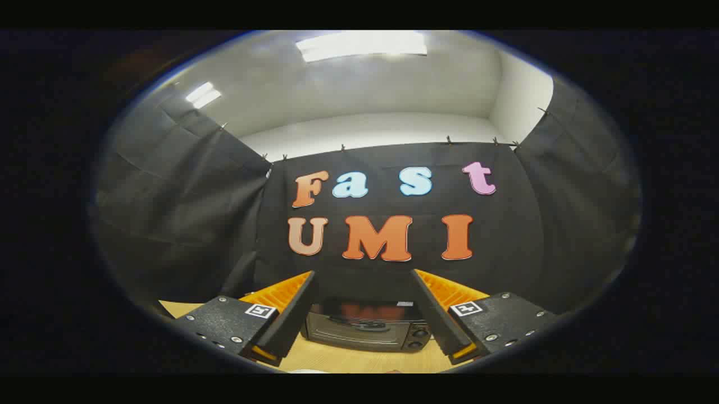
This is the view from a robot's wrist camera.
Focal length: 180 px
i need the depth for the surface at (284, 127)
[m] 2.47 meters
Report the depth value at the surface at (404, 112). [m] 2.35 meters
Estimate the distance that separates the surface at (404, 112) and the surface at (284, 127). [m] 1.91 meters
